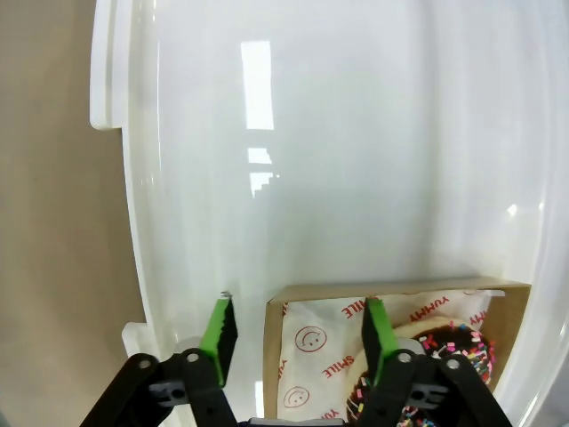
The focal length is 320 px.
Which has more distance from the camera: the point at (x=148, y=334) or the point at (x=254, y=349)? Comparing the point at (x=254, y=349) with the point at (x=148, y=334), the object at greater depth is the point at (x=254, y=349).
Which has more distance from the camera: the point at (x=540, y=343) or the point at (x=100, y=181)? Comparing the point at (x=100, y=181) with the point at (x=540, y=343), the object at greater depth is the point at (x=540, y=343).
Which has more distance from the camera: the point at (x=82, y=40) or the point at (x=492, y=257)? Comparing the point at (x=492, y=257) with the point at (x=82, y=40), the object at greater depth is the point at (x=492, y=257).
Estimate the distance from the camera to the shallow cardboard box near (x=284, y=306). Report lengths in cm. The distance between the lens and the shallow cardboard box near (x=284, y=306) is 16.5 cm.
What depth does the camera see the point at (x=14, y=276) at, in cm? The distance from the camera to the point at (x=14, y=276) is 16.9 cm.
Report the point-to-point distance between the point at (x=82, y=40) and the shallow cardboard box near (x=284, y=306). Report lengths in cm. Measured in 3D, the distance from the point at (x=82, y=40) to the shallow cardboard box near (x=284, y=306) is 18.9 cm.
